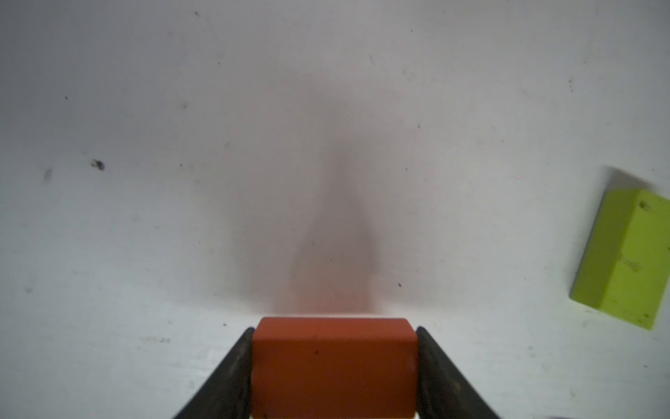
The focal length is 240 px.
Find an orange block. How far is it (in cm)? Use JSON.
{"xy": [329, 367], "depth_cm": 8.2}
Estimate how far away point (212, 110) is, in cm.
11.9
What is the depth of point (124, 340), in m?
0.117
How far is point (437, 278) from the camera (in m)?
0.124
